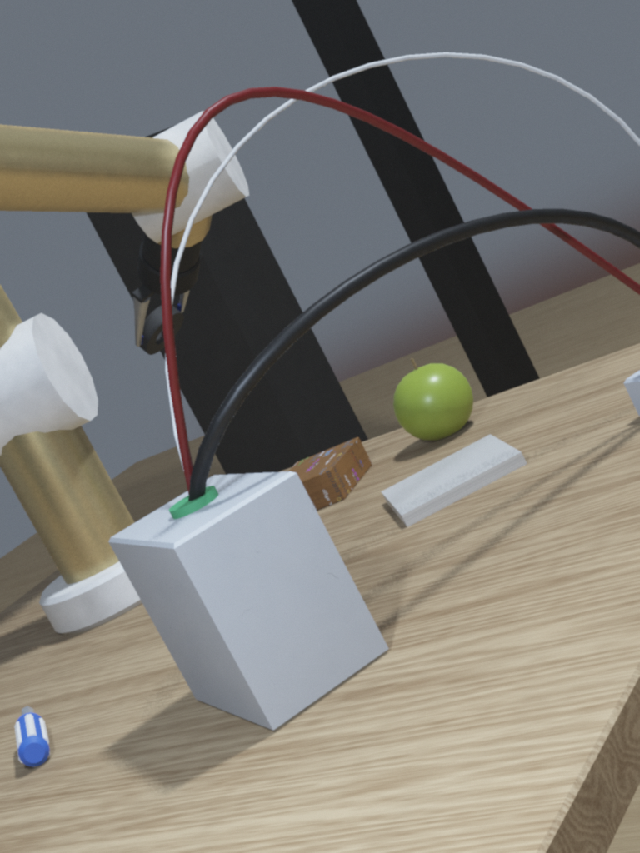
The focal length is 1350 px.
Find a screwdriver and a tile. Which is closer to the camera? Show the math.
Screwdriver: pixel (32, 738), depth ~ 82.8 cm
Tile: pixel (452, 479), depth ~ 95.7 cm
Compare the depths: 82.8 < 95.7
Closer to the camera: screwdriver
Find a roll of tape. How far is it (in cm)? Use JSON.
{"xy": [156, 330], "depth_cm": 160.5}
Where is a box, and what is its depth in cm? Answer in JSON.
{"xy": [333, 472], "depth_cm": 110.1}
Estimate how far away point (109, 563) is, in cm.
112.2
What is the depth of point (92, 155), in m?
1.243
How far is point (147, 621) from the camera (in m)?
1.039
